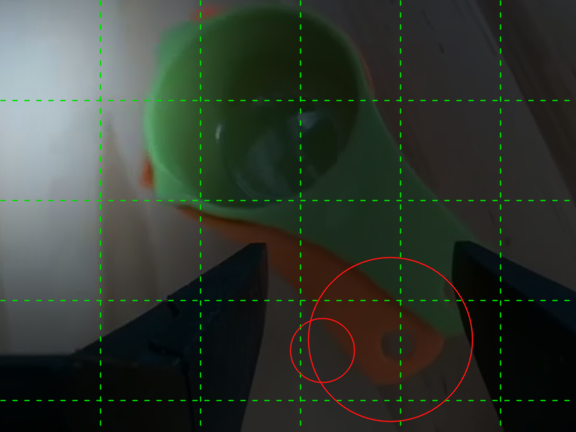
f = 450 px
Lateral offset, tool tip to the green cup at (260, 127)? Roughly 0.039 metres to the left.
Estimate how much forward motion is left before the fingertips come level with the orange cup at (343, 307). 0.023 metres in the pointing direction.
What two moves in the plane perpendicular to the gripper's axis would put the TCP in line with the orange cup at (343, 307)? Move 0.004 metres to the left and 0.031 metres down.
